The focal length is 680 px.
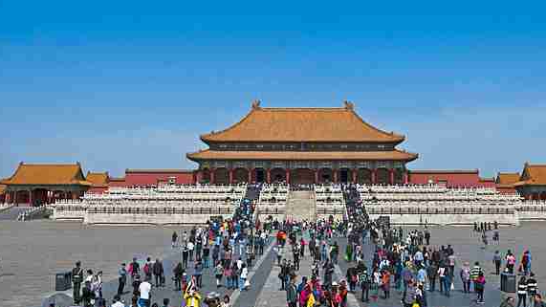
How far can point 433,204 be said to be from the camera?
55168mm

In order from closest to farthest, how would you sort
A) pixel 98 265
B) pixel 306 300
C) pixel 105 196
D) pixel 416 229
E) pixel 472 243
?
pixel 306 300 → pixel 98 265 → pixel 472 243 → pixel 416 229 → pixel 105 196

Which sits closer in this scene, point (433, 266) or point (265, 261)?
point (433, 266)

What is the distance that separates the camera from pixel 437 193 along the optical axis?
6450 cm

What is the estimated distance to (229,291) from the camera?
75.0ft

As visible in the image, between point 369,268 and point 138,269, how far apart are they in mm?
10051

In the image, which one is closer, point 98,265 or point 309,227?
point 98,265

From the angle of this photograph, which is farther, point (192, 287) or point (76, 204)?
point (76, 204)

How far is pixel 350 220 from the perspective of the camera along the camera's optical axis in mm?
48864

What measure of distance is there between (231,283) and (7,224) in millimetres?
40487

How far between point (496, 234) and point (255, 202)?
23.5 meters

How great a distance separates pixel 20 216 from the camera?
65.0 metres

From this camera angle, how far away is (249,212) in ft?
172

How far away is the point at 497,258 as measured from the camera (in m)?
26.0

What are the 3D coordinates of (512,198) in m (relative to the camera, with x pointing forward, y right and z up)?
(61.78, 21.96, -4.15)

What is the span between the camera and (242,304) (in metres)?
20.2

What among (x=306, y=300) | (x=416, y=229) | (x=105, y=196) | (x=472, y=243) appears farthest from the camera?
(x=105, y=196)

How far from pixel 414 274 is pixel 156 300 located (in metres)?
8.97

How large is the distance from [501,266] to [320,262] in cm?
779

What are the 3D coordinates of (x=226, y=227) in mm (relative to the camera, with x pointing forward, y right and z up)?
(43586, -2971, -4689)

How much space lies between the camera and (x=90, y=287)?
18.2 meters

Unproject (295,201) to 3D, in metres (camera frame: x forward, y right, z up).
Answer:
(60.17, 2.04, -4.23)

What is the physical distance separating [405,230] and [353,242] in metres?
14.7
